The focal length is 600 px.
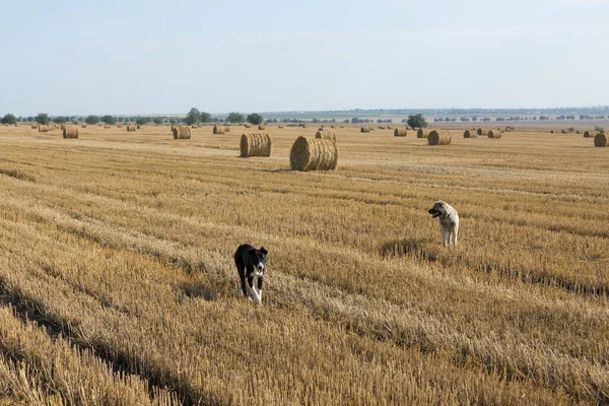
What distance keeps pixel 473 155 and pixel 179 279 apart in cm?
3061

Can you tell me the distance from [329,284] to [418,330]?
201cm

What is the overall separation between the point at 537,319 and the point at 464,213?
7.66 m

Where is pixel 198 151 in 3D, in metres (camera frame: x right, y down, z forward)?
(-6.64, -3.21, 37.31)

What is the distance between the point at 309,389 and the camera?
4.70 meters

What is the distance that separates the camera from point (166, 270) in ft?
27.6

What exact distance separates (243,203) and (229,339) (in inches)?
372

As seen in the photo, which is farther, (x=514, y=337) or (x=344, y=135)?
(x=344, y=135)

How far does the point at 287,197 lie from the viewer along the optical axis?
1630 cm

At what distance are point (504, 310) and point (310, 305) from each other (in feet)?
7.27

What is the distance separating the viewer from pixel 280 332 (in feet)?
19.6

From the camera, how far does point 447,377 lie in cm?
496

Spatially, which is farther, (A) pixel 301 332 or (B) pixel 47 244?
(B) pixel 47 244

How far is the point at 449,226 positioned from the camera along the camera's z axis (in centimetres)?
1018

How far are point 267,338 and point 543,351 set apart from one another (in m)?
2.60

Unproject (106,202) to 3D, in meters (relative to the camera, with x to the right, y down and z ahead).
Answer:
(-5.05, -0.01, 15.16)

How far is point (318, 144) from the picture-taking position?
25.4 metres

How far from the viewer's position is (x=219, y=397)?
4.59 metres

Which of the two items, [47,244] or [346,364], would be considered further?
[47,244]

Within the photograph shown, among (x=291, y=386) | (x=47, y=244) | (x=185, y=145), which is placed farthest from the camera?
(x=185, y=145)

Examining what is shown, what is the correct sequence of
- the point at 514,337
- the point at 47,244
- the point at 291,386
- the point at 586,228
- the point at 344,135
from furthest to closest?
the point at 344,135, the point at 586,228, the point at 47,244, the point at 514,337, the point at 291,386

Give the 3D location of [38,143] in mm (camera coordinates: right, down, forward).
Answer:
(-20482, -4565, 45844)

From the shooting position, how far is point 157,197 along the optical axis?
53.1 feet
